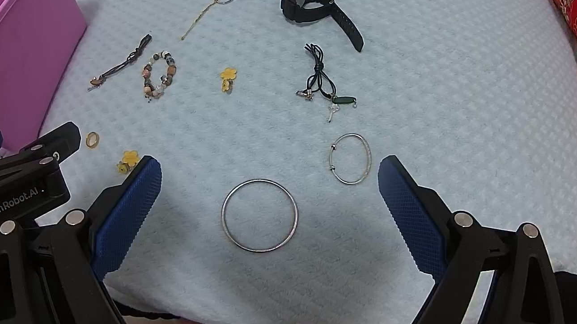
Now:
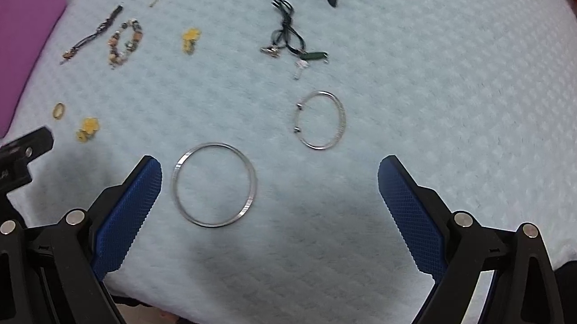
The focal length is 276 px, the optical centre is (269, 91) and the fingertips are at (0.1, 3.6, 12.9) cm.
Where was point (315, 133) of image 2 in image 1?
[347, 170]
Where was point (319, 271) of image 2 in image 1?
[351, 284]
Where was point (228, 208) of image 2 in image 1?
[274, 235]
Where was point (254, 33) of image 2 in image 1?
[289, 75]
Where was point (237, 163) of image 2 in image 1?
[281, 197]
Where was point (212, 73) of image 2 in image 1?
[252, 114]
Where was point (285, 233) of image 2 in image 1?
[323, 254]
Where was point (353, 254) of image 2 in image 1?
[379, 270]
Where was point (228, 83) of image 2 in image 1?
[268, 124]
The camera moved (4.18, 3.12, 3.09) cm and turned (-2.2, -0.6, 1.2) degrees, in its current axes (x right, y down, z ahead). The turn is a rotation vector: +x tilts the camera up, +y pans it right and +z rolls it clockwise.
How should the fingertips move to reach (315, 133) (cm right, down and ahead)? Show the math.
Match in image 1: (347, 170)
Lens distortion: too large to triangulate
Depth ≈ 22.4 cm
Right of the camera = (x − centre x) × depth / focal length = (315 − 269) × 22.4 / 276 = 3.7 cm
Down from the camera = (y − centre y) × depth / focal length = (133 − 91) × 22.4 / 276 = 3.4 cm
From the fingertips = (right, down, depth) − fingertips = (3.7, 3.4, 22.4) − (0.1, 3.6, 12.9) = (3.6, -0.2, 9.5) cm
Between the fingers? no
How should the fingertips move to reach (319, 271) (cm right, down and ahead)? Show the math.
Match in image 1: (351, 284)
Lens distortion: too large to triangulate
Depth ≈ 16.5 cm
Right of the camera ≈ 3.6 cm
Down from the camera ≈ 13.0 cm
From the fingertips = (right, down, depth) − fingertips = (3.6, 13.0, 16.5) − (0.1, 3.6, 12.9) = (3.5, 9.4, 3.6) cm
Between the fingers? no
